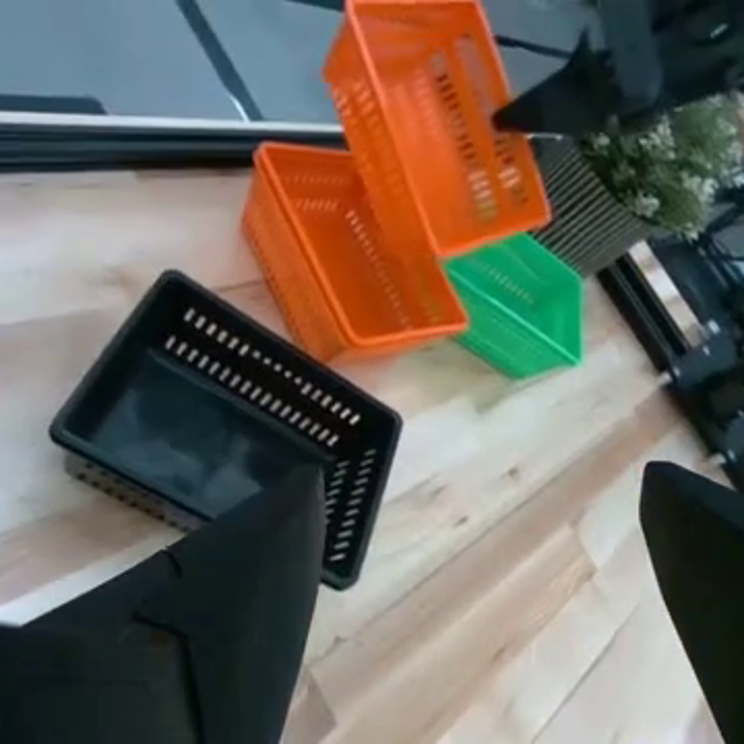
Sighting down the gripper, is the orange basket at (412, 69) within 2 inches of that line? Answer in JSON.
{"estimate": false}
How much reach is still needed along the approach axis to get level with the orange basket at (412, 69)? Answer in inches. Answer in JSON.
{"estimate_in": 15.5}
